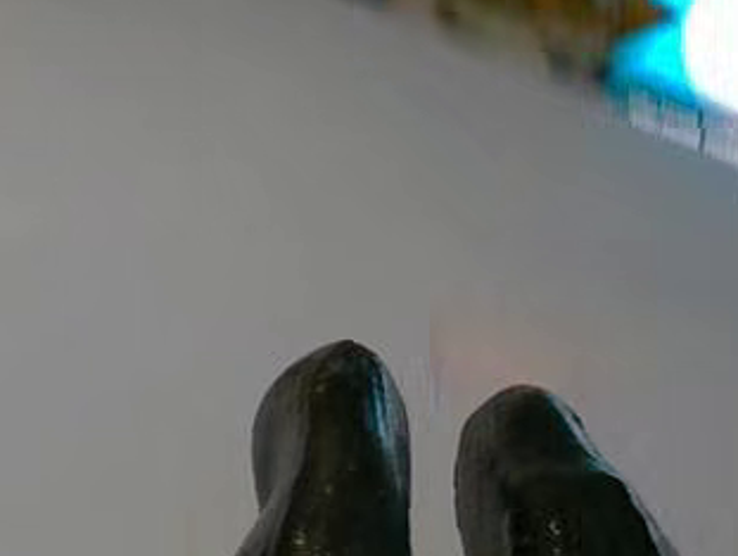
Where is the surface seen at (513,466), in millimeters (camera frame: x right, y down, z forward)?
(12, 16, 79)

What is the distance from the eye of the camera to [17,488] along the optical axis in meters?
0.21

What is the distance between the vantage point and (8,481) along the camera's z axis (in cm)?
21.4

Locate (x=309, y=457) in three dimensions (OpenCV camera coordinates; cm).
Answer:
(-0.5, 1.5, 7.7)

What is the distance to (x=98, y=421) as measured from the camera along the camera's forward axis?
0.24m

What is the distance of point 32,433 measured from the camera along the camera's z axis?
23.0cm

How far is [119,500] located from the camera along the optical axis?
0.716ft

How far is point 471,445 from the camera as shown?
98mm

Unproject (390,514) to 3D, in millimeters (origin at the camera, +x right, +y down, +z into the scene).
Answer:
(2, 18, 74)

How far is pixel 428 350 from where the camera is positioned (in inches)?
12.69

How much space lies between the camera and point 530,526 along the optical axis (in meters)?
0.07

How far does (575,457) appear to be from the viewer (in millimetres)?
80
